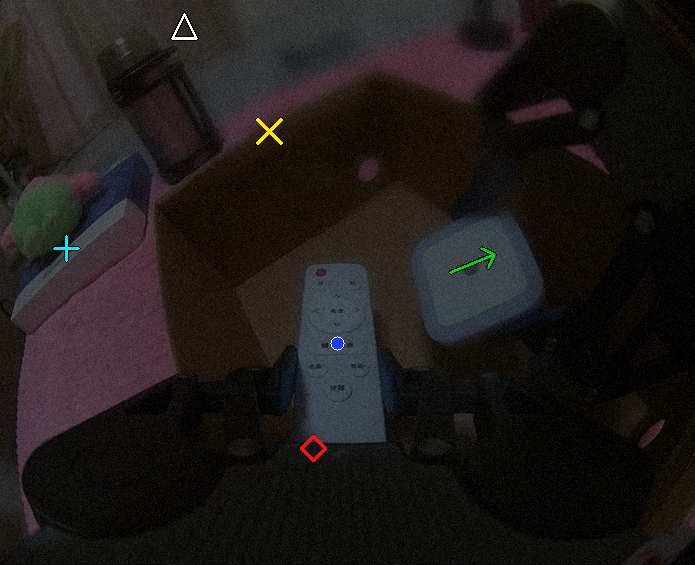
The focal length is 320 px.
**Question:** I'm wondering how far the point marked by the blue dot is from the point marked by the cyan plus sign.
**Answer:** approximately 53.8 centimeters

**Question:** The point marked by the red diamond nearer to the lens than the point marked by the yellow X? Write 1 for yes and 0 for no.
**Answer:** 1

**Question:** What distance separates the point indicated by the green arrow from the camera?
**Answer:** approximately 15.1 centimeters

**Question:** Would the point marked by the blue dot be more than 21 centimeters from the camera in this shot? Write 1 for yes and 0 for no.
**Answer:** 0

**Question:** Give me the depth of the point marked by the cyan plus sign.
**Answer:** approximately 41.0 centimeters

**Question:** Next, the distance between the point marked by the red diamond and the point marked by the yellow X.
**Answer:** approximately 22.9 centimeters

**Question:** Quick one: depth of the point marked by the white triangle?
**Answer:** approximately 122.4 centimeters

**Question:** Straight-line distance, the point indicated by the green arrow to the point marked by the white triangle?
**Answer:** approximately 194.6 centimeters

